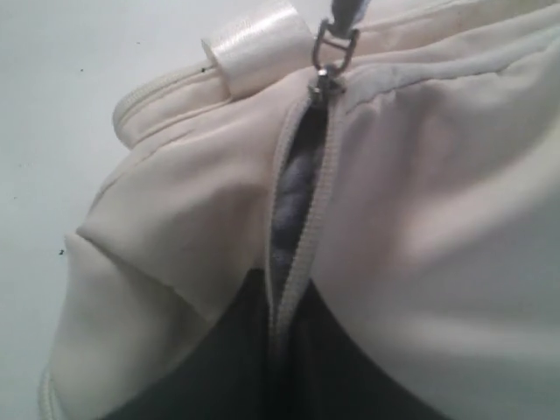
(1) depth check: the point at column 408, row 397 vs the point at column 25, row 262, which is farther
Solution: The point at column 25, row 262.
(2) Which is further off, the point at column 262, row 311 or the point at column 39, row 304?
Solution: The point at column 39, row 304.
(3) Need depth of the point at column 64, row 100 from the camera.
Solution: 304 mm.
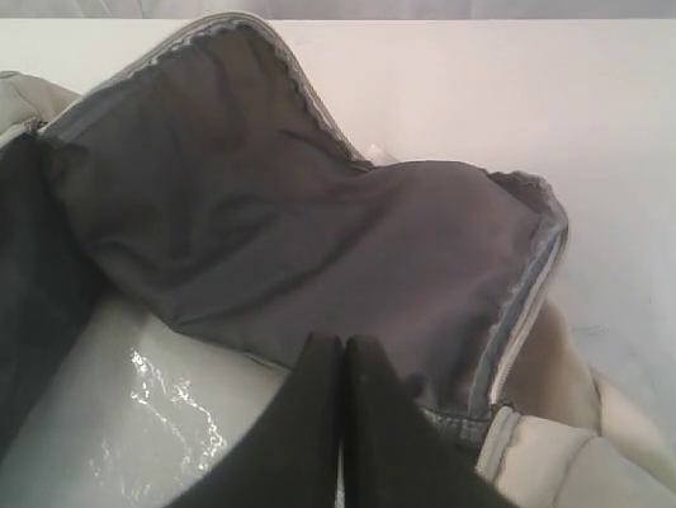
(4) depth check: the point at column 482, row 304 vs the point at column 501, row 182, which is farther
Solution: The point at column 501, row 182.
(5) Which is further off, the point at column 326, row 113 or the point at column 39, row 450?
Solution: The point at column 326, row 113.
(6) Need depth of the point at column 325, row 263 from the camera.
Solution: 380 mm.
